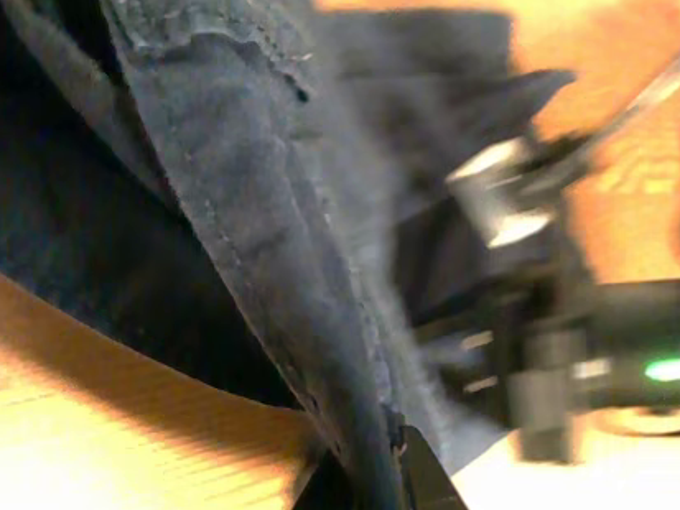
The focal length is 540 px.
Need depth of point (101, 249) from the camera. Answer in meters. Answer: 0.217 meters
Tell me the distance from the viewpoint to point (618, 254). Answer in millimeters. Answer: 532 millimeters
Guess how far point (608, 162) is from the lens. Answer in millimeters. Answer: 547 millimeters
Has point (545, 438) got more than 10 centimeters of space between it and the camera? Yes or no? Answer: Yes
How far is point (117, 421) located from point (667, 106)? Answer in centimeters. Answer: 75.1 centimeters
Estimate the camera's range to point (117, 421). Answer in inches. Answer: 8.9 inches
